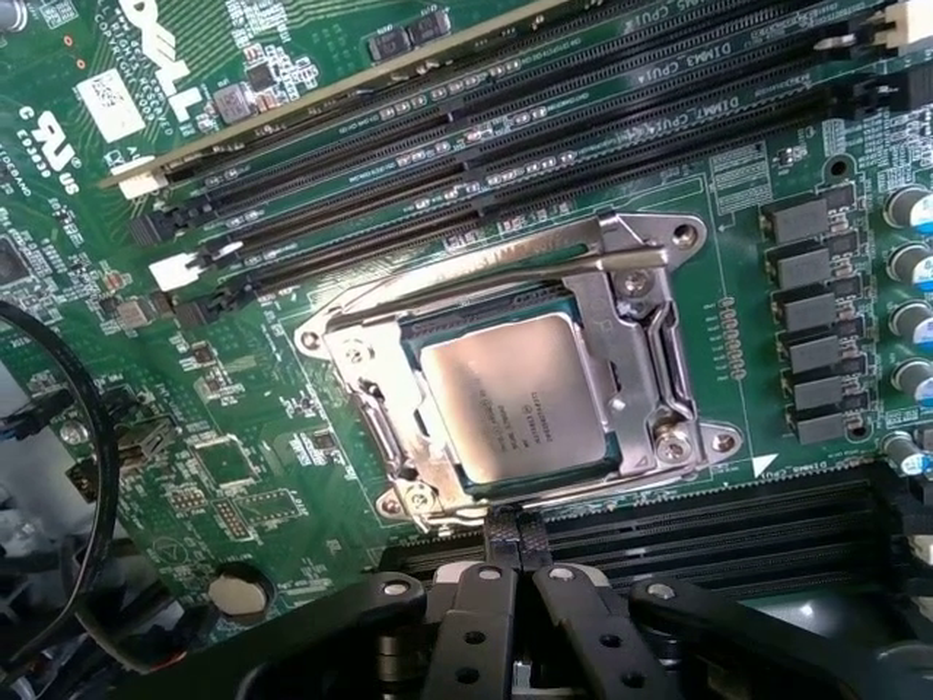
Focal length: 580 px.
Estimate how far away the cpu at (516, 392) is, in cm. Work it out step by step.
Actual span ≈ 4.6 cm
Opposite edges: (434, 421), (605, 361)
Span in the image = sqrt((605 - 434)^2 + (421 - 361)^2) = 181 px
Depth = focal length * actual span / span in the image = 580 * 4.6 / 181 = 14.7 cm
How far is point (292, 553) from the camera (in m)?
0.19
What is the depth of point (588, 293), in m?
0.13
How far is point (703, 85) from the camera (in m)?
0.11
